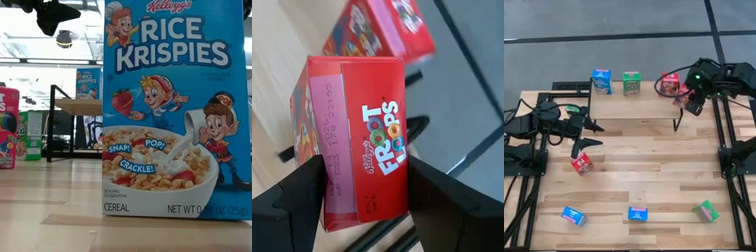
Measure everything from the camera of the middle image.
estimated 3D distance, the red cereal box at column 359, row 151 to the surface at column 269, row 35: 0.23 m
the red cereal box at column 359, row 151 depth value: 0.09 m
the surface at column 269, row 35 camera distance: 0.25 m
dist the surface at column 352, row 199 to the surface at column 307, row 12: 0.27 m
true distance the surface at column 434, row 116 to the surface at column 314, row 54: 1.42 m
